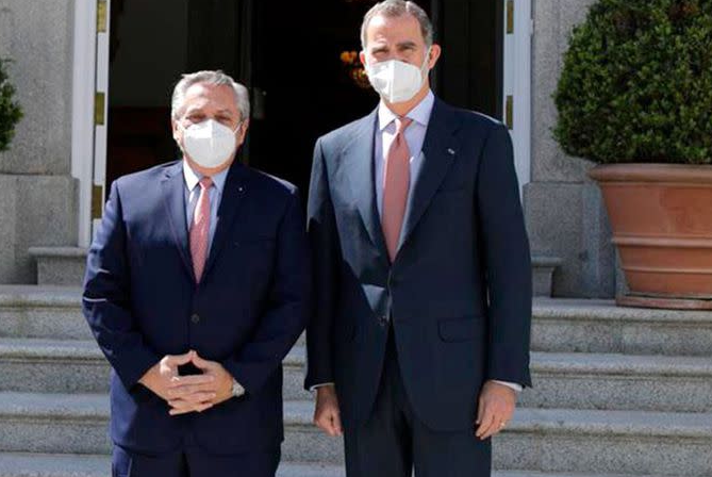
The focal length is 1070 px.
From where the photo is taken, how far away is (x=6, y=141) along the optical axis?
489 centimetres

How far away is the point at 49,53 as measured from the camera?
537 cm

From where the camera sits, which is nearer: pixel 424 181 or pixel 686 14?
pixel 424 181

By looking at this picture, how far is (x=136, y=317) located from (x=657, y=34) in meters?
2.63

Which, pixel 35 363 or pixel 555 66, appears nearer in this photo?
pixel 35 363

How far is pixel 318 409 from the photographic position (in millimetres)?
2526

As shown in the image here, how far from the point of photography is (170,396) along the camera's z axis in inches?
92.5

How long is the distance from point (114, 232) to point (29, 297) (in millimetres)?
2094

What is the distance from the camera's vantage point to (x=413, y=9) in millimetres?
2384

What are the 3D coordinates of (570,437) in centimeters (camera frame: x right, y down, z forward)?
(74, 68, 369)

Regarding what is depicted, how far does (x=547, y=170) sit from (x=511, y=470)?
194cm

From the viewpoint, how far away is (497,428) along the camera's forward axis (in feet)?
7.80

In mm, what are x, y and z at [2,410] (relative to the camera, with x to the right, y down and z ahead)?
(-1259, 613, 3784)

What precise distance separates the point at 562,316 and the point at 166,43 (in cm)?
588

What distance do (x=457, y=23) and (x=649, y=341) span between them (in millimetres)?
3316

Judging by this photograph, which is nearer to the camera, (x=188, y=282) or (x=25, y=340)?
(x=188, y=282)

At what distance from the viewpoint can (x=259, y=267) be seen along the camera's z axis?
2.46 m

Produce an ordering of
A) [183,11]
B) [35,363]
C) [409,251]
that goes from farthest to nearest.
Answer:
[183,11] → [35,363] → [409,251]

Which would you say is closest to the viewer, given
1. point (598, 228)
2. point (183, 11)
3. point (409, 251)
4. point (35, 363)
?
point (409, 251)

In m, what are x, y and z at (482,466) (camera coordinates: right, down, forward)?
(0.28, 0.51, 2.40)

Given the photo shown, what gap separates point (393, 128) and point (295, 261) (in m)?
0.38

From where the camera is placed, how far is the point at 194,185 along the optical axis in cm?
252

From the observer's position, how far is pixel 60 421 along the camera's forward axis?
3784mm
